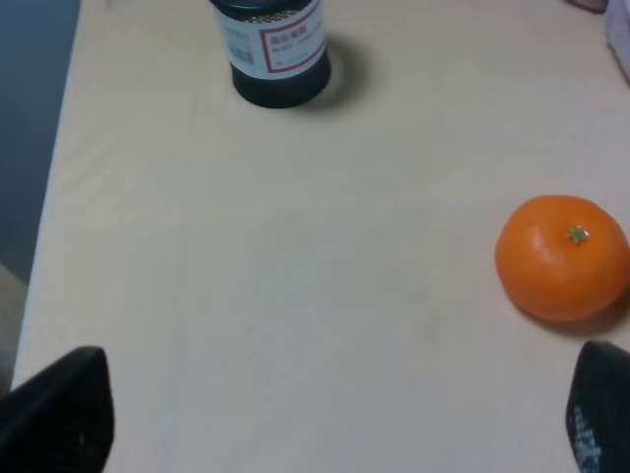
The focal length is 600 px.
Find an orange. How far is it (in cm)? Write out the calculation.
Position in the image: (563, 251)
Opposite edges: (562, 195), (562, 320)
Size in the image = 320 - 195 = 125 px
True size ≈ 7.2 cm
Depth = focal length · true size / size in the image = 600 · 7.2 / 125 = 34.6 cm
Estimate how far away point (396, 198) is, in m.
0.43
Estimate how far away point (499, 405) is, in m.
0.34
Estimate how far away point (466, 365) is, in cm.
35.2
